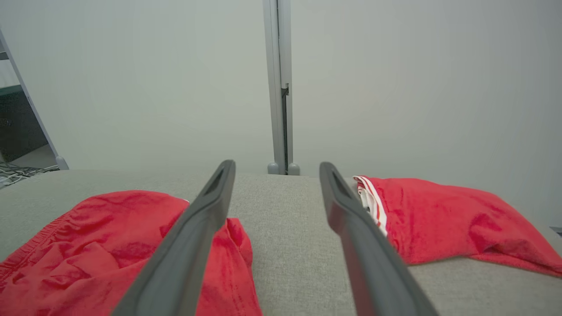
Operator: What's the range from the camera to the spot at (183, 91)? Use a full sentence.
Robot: The distance between the lens and the spot at (183, 91) is 26.6 inches.
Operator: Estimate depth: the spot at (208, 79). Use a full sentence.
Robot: The spot at (208, 79) lies at roughly 25.4 inches from the camera.
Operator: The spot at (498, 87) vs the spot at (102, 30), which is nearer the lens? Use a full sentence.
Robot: Measured from the camera, the closer of the spot at (498, 87) and the spot at (102, 30) is the spot at (498, 87).
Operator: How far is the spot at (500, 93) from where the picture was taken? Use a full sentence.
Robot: The spot at (500, 93) is at a depth of 20.8 inches.
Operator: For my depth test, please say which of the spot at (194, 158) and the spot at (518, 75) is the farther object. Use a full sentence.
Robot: Of the two, the spot at (194, 158) and the spot at (518, 75), the farther is the spot at (194, 158).
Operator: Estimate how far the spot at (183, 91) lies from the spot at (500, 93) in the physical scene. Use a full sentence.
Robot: The vector from the spot at (500, 93) to the spot at (183, 91) has a length of 34.9 inches.
